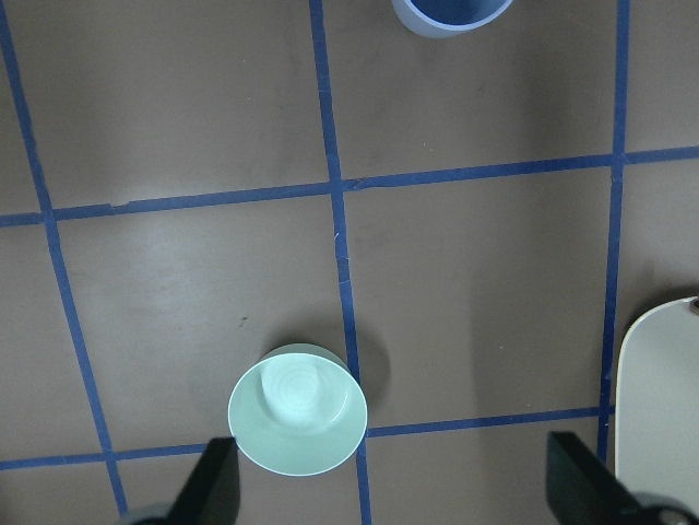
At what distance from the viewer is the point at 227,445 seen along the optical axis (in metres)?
0.139

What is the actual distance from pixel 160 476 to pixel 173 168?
0.979 feet

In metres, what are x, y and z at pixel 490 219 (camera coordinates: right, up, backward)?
(0.119, 0.038, -0.432)

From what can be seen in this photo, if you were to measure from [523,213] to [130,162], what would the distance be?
33.0cm

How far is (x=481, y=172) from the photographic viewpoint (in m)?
0.421

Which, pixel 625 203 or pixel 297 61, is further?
pixel 625 203

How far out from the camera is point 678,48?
1.304 feet

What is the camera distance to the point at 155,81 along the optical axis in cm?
39.6

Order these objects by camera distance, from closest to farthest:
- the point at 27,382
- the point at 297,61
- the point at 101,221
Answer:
the point at 297,61, the point at 101,221, the point at 27,382

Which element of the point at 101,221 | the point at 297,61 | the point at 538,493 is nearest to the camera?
the point at 297,61

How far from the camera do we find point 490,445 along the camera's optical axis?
495mm

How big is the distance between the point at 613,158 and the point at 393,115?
186 mm

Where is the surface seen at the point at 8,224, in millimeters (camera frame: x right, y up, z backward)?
(-289, 33, -425)

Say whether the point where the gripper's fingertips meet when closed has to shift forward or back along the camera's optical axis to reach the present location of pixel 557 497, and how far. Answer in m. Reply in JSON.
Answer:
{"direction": "back", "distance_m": 0.022}

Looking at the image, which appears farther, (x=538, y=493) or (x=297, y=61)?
(x=538, y=493)

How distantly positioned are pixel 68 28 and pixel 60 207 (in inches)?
5.50

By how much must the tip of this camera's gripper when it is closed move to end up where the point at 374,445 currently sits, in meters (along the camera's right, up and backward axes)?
(0.010, -0.118, -0.332)

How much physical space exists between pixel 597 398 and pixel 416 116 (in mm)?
316

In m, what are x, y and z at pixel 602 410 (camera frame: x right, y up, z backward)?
(0.241, -0.140, -0.485)

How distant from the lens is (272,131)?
1.342 feet

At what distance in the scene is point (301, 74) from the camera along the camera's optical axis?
0.398 meters

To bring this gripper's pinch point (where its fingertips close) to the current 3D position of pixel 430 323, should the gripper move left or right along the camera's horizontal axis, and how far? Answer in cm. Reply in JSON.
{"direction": "right", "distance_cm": 6.0}

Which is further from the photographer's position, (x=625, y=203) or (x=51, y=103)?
(x=625, y=203)

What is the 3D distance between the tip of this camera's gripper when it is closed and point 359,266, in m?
0.286

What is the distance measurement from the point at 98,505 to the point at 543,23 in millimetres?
593

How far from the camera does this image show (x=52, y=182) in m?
0.416

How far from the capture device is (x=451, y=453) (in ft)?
1.628
